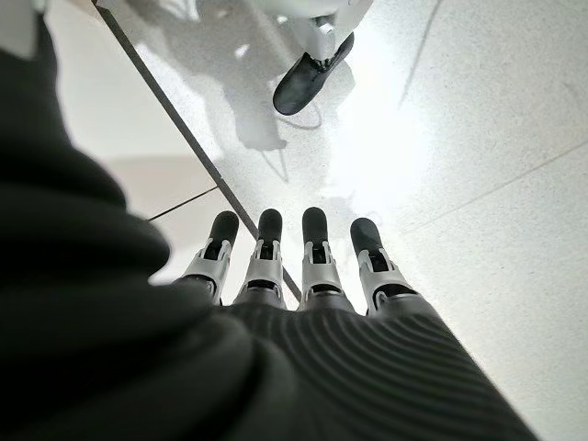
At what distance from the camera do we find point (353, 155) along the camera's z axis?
1.776 feet

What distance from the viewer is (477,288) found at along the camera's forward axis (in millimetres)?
566

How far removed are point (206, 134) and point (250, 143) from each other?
3.75 inches

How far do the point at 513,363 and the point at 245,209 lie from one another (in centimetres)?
67.4

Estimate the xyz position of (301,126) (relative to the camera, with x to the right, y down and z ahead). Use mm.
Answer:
(60, -189, 543)

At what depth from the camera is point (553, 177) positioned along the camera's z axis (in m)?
0.495

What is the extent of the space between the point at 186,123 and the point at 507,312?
0.776m

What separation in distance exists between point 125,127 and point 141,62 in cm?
27.2

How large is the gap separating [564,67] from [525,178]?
194 mm

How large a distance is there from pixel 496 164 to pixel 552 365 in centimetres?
46.3

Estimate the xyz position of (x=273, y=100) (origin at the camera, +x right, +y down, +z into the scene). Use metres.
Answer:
(0.004, -0.233, 0.528)

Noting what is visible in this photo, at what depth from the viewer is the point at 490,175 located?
512 millimetres

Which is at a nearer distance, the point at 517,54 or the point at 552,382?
the point at 517,54

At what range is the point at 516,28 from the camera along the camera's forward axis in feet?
1.476

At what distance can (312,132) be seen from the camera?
542 mm

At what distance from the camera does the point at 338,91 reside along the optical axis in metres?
0.516

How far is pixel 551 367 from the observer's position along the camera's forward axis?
576 mm

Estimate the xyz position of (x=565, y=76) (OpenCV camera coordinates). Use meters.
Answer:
(0.503, -0.248, 0.454)

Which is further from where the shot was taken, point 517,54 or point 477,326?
point 477,326

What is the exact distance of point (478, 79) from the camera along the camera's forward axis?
0.478 metres
